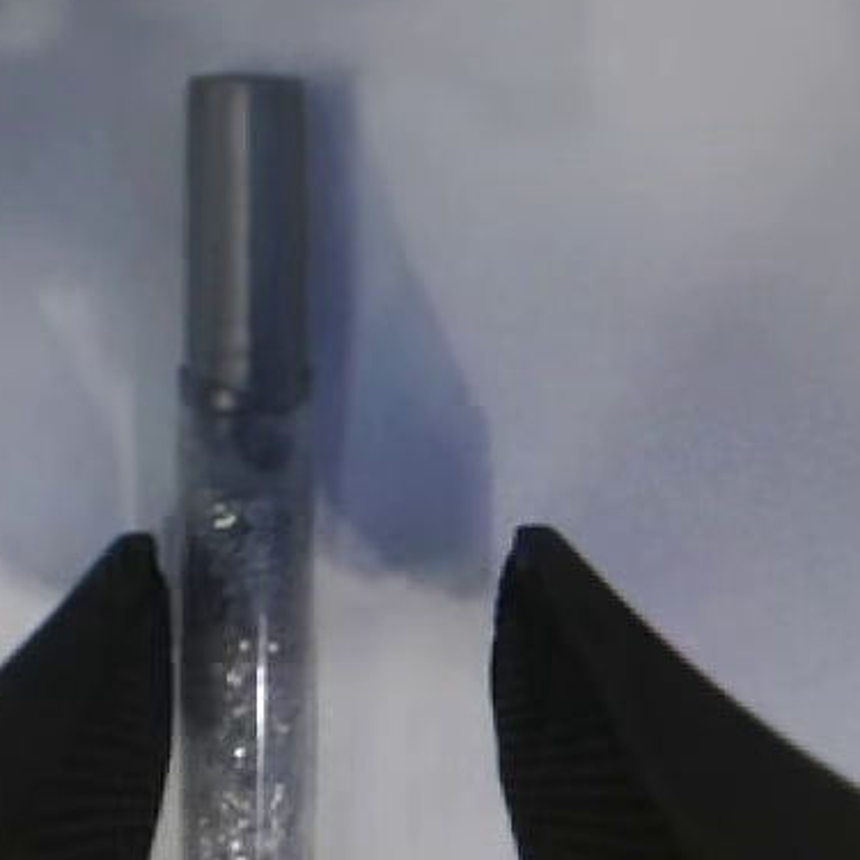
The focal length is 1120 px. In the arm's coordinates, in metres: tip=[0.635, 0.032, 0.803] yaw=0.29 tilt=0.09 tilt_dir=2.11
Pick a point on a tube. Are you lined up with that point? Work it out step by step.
Tube: at (246, 395)
Going straight down, the gripper lands at: (326, 548)
Error right in the image ≈ -0.008 m
Error up in the image ≈ 0.020 m
Image right, in the arm's axes = (cos(yaw), sin(yaw)) = (cos(0.29), sin(0.29)) = (0.958, 0.286)
Image up, in the arm's axes = (-sin(yaw), cos(yaw)) = (-0.286, 0.958)
Move = error right × image right + error up × image up = -0.008 × (0.958, 0.286) + 0.020 × (-0.286, 0.958) = (-0.013, 0.017) m
Target = tip + move = (0.635, 0.032) + (-0.013, 0.017) = (0.622, 0.049) m
Length of the move = √((-0.013)² + 0.017²) = 0.021 m
Lined up (within 0.02 m)? 0.021 ≥ 0.02, so no
